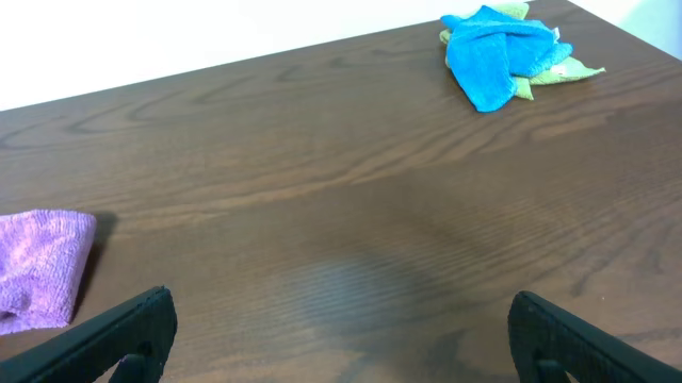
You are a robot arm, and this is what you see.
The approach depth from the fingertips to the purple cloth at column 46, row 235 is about 0.208m.
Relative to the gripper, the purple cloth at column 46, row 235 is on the left.
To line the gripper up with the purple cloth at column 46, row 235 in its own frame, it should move 0.283m to the left and 0.106m down.
